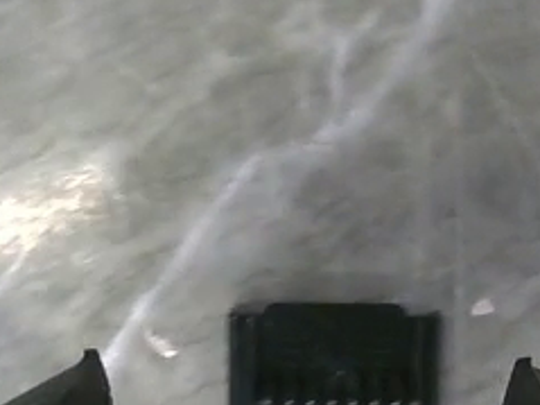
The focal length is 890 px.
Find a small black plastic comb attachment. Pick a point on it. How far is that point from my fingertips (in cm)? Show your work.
Where the fingertips would meet: pixel (304, 386), depth ≈ 14.9 cm
Small black plastic comb attachment: pixel (331, 381), depth ≈ 20.4 cm
Forward = object depth - fingertip depth = 20.4 - 14.9 = 5.5 cm
Right of the fingertips ≈ 0.4 cm
Down from the fingertips ≈ 0.6 cm
Distance = √(forward² + right² + down²) = √(5.5² + 0.4² + 0.6²) = 5.5 cm
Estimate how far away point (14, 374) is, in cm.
21.1
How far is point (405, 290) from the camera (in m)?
0.210
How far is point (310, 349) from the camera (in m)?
0.203
